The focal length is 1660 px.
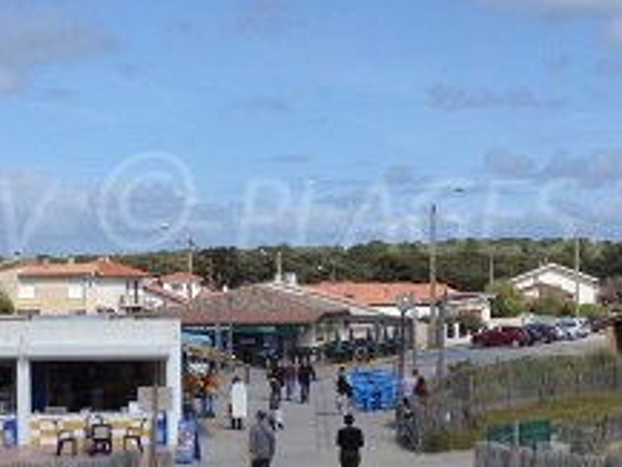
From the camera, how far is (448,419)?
45433 millimetres

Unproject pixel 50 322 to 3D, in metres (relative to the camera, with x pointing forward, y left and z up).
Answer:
(44.17, 7.00, -2.39)

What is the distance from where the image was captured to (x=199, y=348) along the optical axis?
57250 millimetres

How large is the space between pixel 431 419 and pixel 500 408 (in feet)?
13.0

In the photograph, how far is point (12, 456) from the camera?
123ft

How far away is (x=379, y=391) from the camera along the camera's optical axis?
59.0 metres

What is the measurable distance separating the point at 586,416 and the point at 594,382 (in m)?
5.97

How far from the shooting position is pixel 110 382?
49032 millimetres

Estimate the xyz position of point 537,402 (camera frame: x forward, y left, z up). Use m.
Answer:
(49.84, -6.76, -5.07)

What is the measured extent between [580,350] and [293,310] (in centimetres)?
1372

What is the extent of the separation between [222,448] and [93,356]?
432 cm

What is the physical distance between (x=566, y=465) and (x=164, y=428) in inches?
826

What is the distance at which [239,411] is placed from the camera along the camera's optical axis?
50.5 m

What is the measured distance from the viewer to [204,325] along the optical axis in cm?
7622

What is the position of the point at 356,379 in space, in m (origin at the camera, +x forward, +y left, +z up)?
(59.75, -1.64, -5.27)

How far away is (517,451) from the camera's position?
25.8 metres

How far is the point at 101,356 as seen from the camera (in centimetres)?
4431

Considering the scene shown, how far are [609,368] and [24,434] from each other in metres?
20.0
